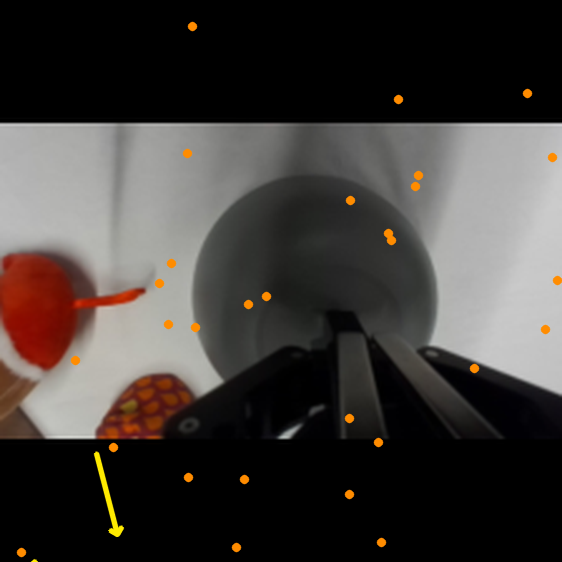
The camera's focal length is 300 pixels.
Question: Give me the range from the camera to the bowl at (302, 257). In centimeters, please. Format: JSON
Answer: {"estimate_cm": 16.0}

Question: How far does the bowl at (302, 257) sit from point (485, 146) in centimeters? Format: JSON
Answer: {"estimate_cm": 15.7}

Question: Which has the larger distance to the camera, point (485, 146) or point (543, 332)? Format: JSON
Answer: {"estimate": "point (543, 332)"}

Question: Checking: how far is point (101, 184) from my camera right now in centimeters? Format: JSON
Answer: {"estimate_cm": 19.4}

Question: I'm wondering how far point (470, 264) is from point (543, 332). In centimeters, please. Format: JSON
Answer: {"estimate_cm": 9.6}

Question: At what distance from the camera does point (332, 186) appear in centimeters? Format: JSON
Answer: {"estimate_cm": 17.8}

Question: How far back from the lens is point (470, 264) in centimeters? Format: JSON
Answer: {"estimate_cm": 23.0}

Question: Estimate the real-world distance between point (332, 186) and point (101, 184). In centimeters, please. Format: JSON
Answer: {"estimate_cm": 14.6}

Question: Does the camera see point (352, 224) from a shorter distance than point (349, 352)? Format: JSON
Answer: {"estimate": false}

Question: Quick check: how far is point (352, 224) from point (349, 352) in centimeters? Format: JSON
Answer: {"estimate_cm": 8.4}

